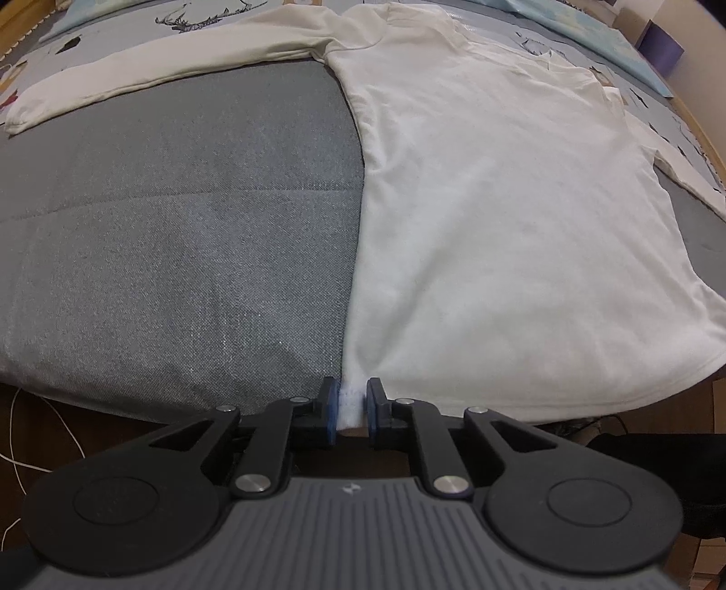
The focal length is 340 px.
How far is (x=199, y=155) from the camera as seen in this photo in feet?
0.74

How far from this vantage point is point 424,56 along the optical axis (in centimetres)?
31.5

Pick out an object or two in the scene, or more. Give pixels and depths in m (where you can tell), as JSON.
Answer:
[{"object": "pale blue printed sheet", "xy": [204, 22]}, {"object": "white long-sleeved shirt", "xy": [499, 226], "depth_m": 0.225}, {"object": "grey cover", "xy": [181, 226], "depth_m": 0.203}]

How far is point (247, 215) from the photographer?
0.21 m

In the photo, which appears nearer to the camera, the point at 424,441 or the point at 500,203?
the point at 424,441

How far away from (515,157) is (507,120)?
0.06 meters

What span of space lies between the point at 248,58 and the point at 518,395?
1.307 ft

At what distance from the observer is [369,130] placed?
0.25 metres

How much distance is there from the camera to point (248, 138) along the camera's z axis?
23.7cm

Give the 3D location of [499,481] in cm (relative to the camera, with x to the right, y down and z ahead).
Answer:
(3.0, 3.7, 5.8)

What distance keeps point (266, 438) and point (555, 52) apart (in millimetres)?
678

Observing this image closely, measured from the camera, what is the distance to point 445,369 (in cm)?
18.2

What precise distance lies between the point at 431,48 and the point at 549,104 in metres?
0.17

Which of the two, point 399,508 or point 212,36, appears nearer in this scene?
point 399,508

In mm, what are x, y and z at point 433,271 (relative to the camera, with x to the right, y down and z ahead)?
(49, -20, 203)

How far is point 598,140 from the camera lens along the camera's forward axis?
315mm

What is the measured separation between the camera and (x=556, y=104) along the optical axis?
326 millimetres

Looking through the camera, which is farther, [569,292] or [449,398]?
[569,292]
